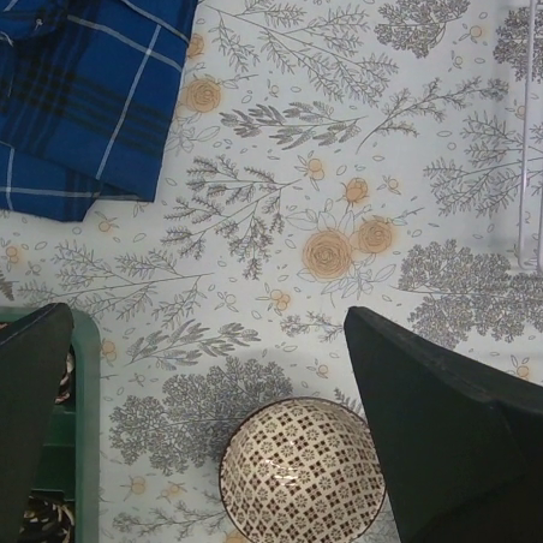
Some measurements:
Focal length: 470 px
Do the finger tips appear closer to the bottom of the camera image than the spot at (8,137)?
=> yes
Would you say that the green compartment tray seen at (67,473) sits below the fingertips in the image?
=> yes
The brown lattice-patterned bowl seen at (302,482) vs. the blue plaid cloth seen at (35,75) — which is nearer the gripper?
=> the brown lattice-patterned bowl
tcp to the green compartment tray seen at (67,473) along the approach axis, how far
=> approximately 0.5 in
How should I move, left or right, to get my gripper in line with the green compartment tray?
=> left
